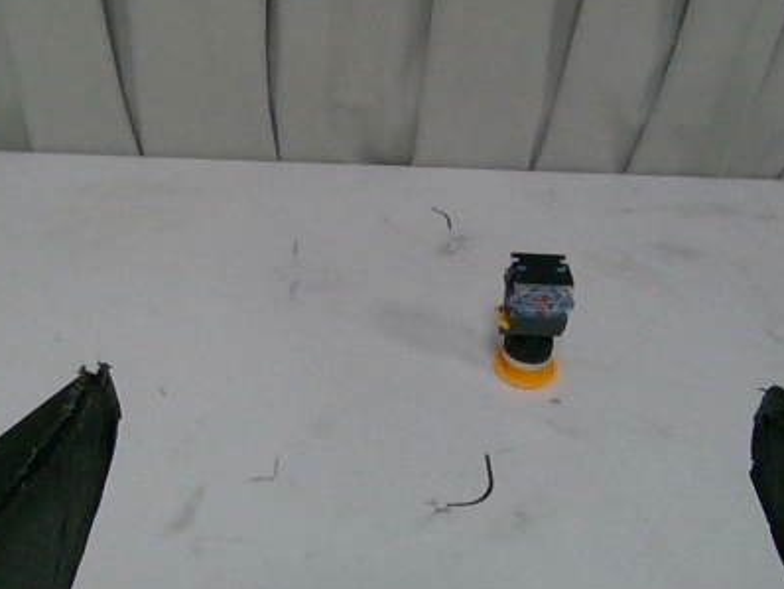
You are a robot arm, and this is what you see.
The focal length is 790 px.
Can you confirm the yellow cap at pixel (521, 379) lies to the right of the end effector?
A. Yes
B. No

A

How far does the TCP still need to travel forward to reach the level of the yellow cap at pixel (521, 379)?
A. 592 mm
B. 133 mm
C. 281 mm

C

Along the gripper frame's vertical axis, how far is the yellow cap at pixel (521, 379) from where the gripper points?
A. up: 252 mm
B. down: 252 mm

B

